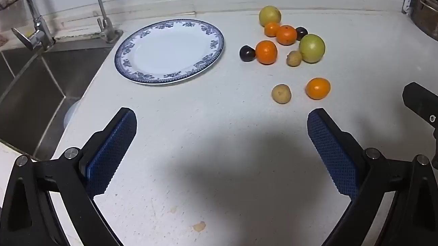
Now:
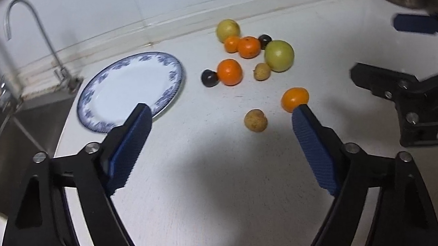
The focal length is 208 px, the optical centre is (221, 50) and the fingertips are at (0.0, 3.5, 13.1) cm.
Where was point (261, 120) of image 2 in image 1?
[286, 93]
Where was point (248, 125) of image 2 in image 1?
[274, 95]
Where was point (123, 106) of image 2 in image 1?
[161, 62]
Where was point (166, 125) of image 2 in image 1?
[200, 87]
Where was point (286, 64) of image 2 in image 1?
[316, 57]
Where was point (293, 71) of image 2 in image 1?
[321, 64]
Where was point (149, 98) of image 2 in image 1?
[188, 60]
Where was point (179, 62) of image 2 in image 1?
[221, 34]
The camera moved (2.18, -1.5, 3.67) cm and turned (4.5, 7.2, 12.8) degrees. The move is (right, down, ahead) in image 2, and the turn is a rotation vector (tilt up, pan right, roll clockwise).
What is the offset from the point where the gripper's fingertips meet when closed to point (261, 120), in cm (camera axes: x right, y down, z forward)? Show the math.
Same point in image 1: (286, 93)
Lens distortion: too large to triangulate
Depth by eye ~ 22.7 cm
Right of the camera ~ 4.6 cm
Down from the camera ~ 8.0 cm
From the fingertips = (right, down, depth) - fingertips = (4.6, 8.0, 22.7) - (0.0, 3.5, 13.1) = (4.6, 4.5, 9.6) cm
Between the fingers? no
